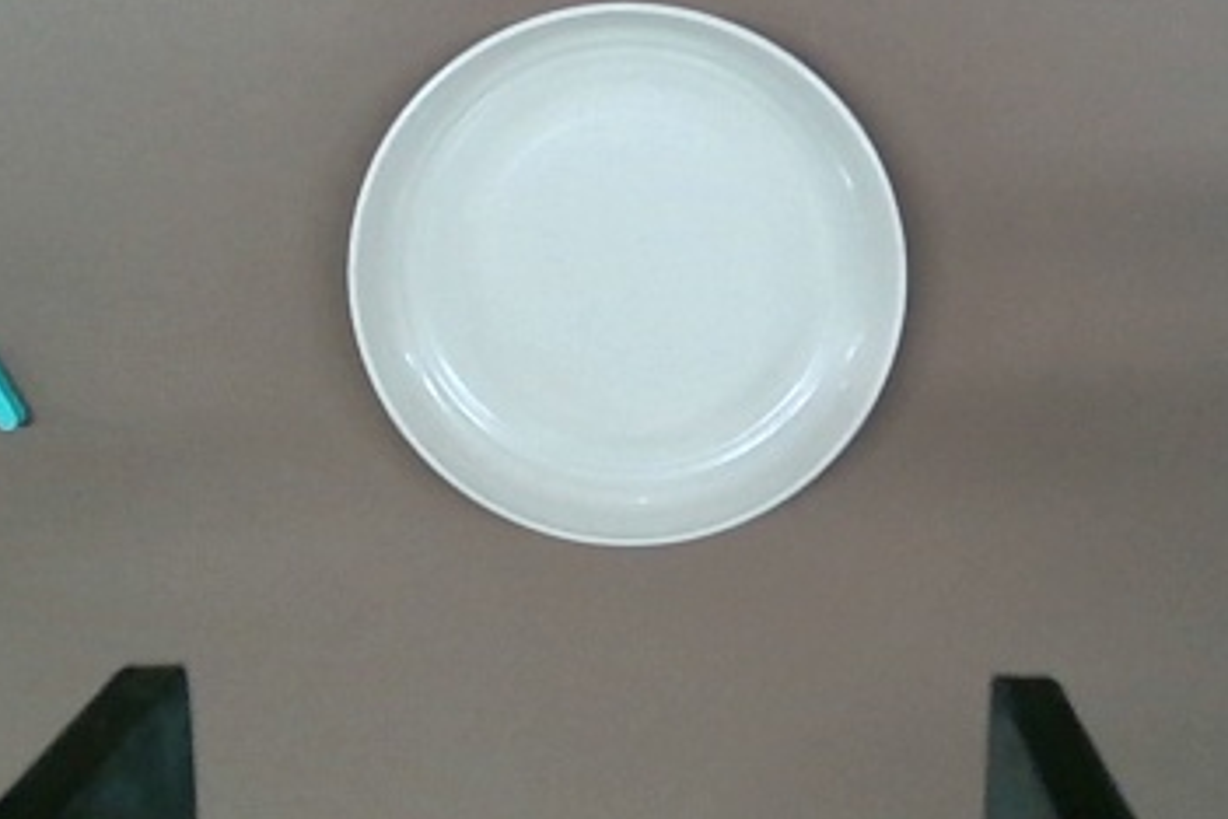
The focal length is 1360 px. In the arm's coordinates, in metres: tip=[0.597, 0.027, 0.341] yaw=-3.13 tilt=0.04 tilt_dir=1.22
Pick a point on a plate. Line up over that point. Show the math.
Plate: at (631, 257)
Going straight down, the gripper lands at: (666, 232)
Error right in the picture ≈ -0.013 m
Error up in the picture ≈ -0.010 m
Picture right, in the arm's axes = (cos(yaw), sin(yaw)) = (cos(-3.13), sin(-3.13)) = (-1.000, -0.012)
Picture up, in the arm's axes = (-sin(yaw), cos(yaw)) = (0.012, -1.000)
Move = error right * picture right + error up * picture up = -0.013 * (-1.000, -0.012) + (-0.010) * (0.012, -1.000) = (0.013, 0.010) m
New position = tip + move = (0.597, 0.027) + (0.013, 0.010) = (0.610, 0.037) m
Length of the move = sqrt(0.013^2 + 0.010^2) = 0.016 m
Lined up to begin with (within 0.02 m)? 0.016 < 0.02, so yes
